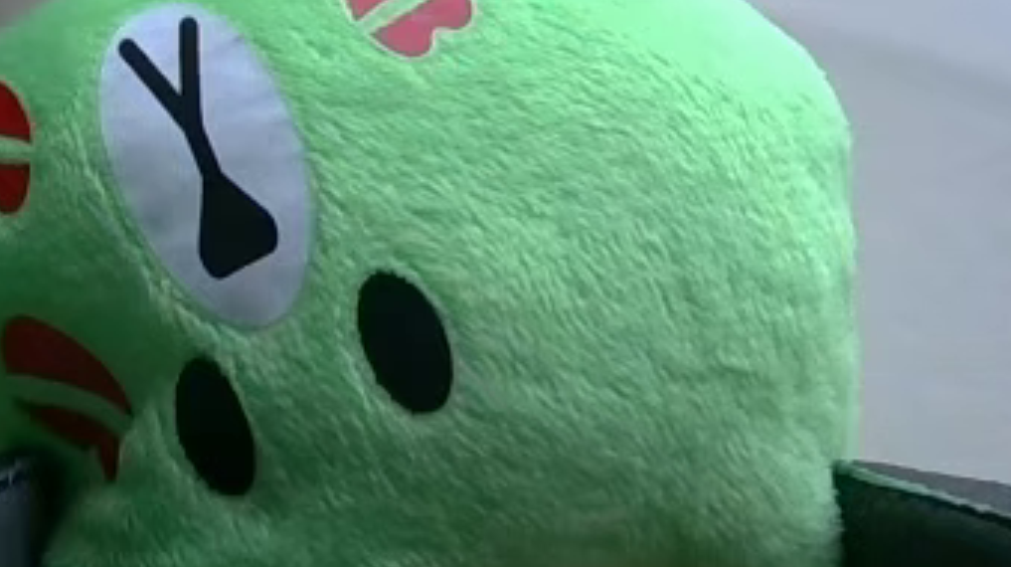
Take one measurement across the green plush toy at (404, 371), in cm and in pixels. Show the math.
Real size ≈ 7.5 cm
Edge pixels: (49, 544), (852, 155)
Size in the image = sqrt((852 - 49)^2 + (544 - 155)^2) = 892 px
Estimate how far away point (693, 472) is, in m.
0.09
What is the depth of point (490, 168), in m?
0.09
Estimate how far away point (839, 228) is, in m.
0.10
